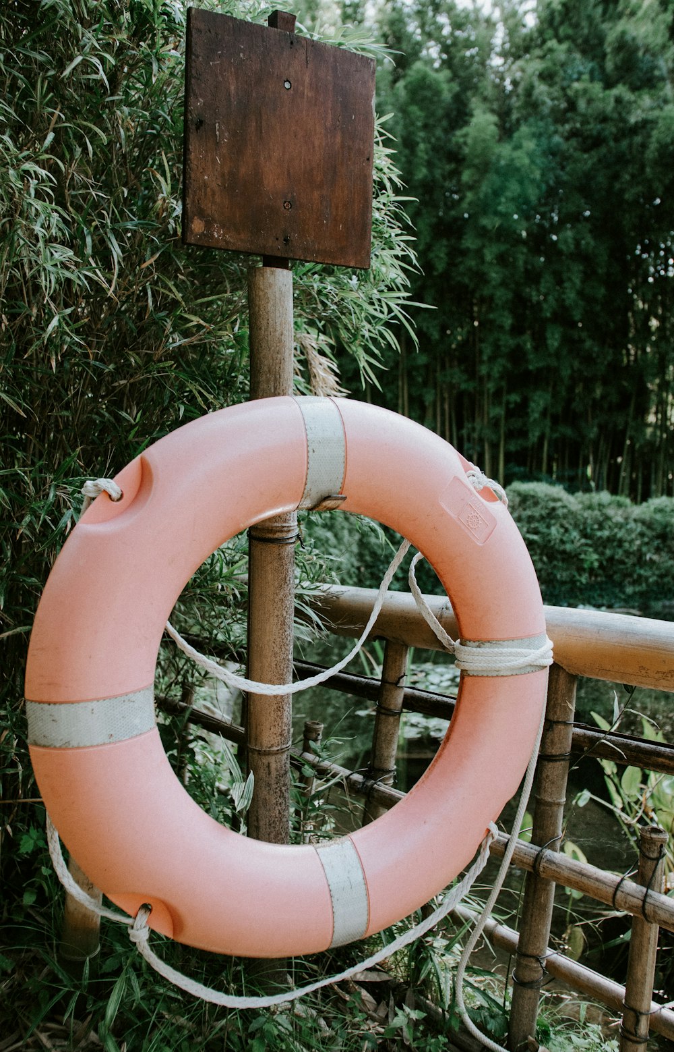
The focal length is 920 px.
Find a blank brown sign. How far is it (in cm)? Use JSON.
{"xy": [276, 142], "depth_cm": 126.5}
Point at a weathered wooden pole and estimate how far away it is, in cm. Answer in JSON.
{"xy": [270, 572], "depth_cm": 131.0}
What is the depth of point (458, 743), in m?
1.244
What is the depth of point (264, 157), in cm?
125.8
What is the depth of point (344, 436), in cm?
118.8
